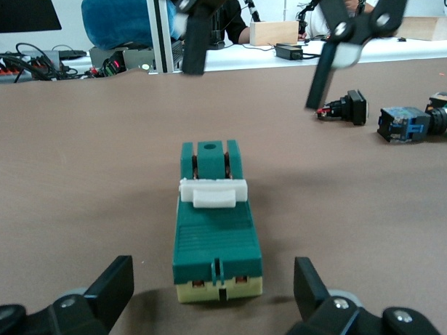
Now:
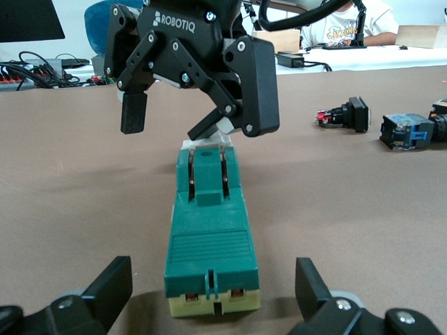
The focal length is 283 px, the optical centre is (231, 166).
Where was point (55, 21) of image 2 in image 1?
[51, 12]
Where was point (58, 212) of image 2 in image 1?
[64, 204]
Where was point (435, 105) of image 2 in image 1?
[431, 98]
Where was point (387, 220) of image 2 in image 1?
[384, 211]
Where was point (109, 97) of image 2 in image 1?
[108, 89]
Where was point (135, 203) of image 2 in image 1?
[139, 195]
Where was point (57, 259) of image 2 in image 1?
[66, 249]
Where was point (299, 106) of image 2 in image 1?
[298, 99]
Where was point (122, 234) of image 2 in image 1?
[128, 225]
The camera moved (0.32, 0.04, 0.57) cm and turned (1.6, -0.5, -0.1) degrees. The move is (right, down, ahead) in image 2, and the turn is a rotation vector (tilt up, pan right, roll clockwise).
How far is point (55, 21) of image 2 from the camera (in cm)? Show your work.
Match in image 1: (51, 12)
Lens distortion: small
With the camera's turn undone = (51, 12) rotated by (-1.6, 0.5, 0.1) degrees = (57, 23)
Disparity in x = 57 - 55 = 2 px, too small to triangulate
Depth by eye: about 82.3 cm
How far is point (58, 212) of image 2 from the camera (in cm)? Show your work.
Match in image 1: (64, 204)
Lens distortion: small
With the camera's turn undone = (64, 204) rotated by (-1.6, 0.5, 0.1) degrees = (67, 212)
Disparity in x = 67 - 58 = 9 px, too small to triangulate
Depth by eye: about 21.7 cm
